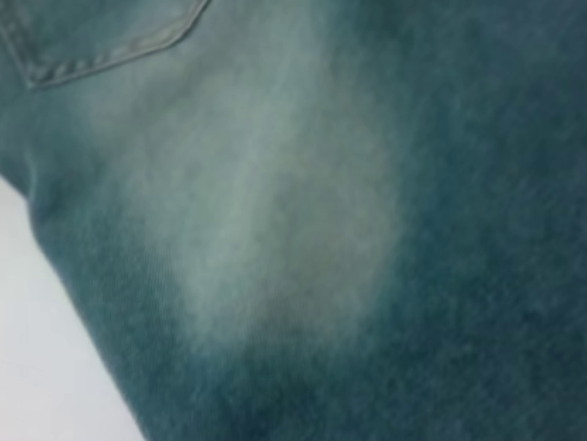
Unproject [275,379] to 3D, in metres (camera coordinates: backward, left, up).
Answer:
(-0.235, 0.005, -0.044)

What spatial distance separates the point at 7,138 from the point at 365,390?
0.172 meters

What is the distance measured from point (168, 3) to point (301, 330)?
0.452ft

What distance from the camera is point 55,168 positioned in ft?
0.980

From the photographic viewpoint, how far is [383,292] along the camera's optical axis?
0.231 meters

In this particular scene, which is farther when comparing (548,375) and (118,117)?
(118,117)

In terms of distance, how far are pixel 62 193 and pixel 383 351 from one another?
0.432ft

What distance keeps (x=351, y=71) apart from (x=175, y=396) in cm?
11.0

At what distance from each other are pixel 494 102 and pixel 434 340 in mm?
67

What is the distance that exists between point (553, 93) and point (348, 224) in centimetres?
6.4

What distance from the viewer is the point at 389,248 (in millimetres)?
234

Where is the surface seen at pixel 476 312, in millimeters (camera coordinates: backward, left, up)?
(-219, -46, -23)

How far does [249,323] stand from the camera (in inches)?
9.57

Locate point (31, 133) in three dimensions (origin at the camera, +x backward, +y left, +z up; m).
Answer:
(-0.310, 0.096, 0.032)

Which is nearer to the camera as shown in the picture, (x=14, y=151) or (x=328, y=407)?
(x=328, y=407)

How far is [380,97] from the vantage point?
0.823 ft

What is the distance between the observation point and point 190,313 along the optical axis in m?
0.255

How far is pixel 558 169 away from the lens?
0.727ft

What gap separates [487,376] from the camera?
212 millimetres

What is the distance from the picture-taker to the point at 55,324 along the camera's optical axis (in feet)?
0.931
